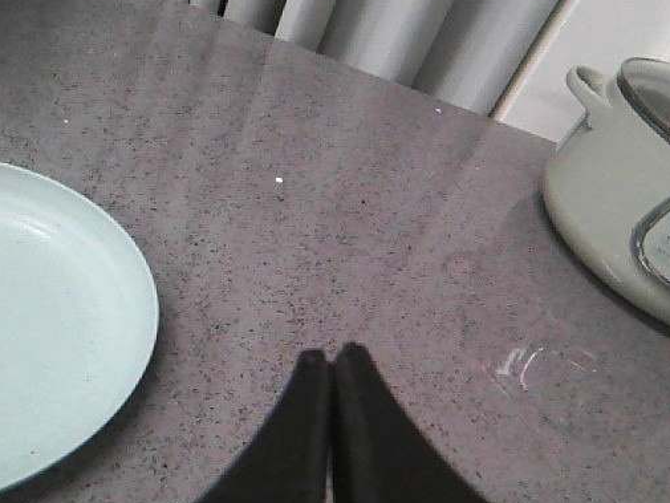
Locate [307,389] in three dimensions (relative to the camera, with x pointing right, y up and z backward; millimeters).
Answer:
(-4, -20, -97)

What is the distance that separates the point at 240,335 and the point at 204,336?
0.82 inches

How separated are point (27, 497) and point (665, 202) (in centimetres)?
43.4

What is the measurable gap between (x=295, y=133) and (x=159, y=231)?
7.43 inches

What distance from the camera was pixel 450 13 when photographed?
685mm

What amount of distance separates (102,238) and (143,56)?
0.827 feet

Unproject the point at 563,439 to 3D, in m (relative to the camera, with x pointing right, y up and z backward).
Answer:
(0.142, -0.117, -0.411)

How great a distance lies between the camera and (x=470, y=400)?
1.334ft

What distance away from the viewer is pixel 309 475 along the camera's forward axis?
0.076 m

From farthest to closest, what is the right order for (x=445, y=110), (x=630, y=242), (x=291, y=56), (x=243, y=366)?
(x=445, y=110) → (x=291, y=56) → (x=630, y=242) → (x=243, y=366)

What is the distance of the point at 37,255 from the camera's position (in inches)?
13.93

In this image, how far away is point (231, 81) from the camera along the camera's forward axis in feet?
1.898

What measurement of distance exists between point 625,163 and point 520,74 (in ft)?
0.852

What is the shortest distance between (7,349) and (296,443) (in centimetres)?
27.2

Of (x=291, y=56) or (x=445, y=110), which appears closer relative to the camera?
(x=291, y=56)

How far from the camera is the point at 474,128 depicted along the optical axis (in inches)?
27.75

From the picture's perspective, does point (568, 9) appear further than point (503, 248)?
Yes

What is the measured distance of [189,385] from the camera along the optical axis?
1.113 ft

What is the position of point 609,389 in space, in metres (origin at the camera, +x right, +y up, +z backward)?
(0.193, -0.097, -0.464)

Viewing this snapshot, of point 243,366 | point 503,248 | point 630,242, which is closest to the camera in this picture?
point 243,366

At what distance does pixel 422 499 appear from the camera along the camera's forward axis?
0.071 metres

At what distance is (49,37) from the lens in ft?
1.699

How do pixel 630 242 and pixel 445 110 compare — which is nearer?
pixel 630 242
